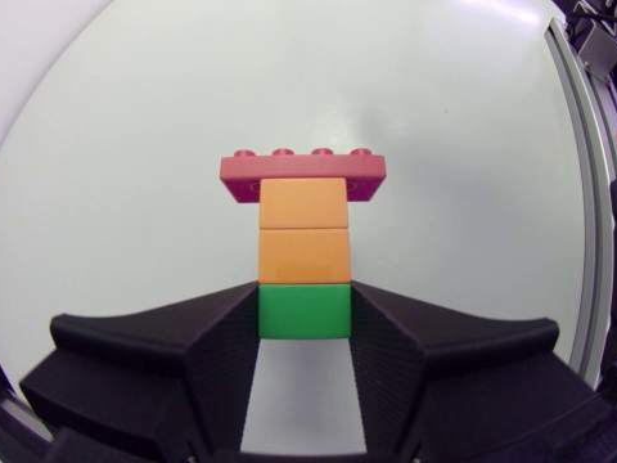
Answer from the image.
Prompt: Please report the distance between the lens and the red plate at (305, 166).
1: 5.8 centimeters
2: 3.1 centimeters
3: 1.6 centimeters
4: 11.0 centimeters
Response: 4

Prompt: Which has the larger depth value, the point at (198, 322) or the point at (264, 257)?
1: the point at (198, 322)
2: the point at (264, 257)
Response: 2

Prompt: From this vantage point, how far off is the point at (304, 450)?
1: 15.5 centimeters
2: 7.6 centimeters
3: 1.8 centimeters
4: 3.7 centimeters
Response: 1

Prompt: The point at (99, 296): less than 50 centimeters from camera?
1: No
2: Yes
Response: 2

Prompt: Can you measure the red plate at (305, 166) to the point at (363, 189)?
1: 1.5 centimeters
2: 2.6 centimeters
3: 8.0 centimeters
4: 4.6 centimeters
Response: 2

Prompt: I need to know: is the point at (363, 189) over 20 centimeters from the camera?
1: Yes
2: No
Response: 2

